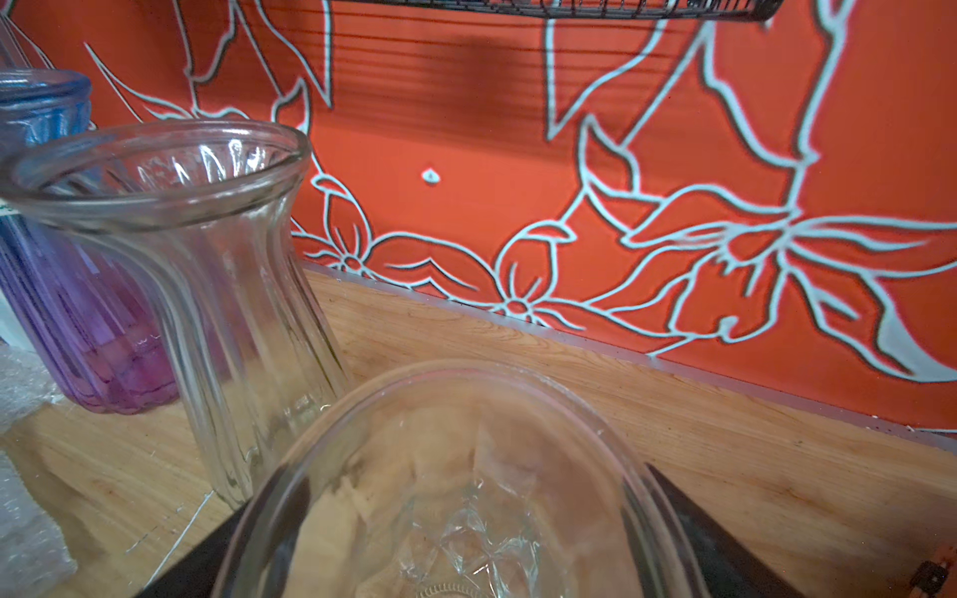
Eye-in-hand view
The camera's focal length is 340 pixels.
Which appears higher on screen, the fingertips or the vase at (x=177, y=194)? the vase at (x=177, y=194)
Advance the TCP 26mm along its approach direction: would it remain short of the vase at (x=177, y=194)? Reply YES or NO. YES
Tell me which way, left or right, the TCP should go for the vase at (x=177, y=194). left
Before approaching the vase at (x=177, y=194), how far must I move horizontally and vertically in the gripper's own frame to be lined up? 97mm to the left, 65mm up
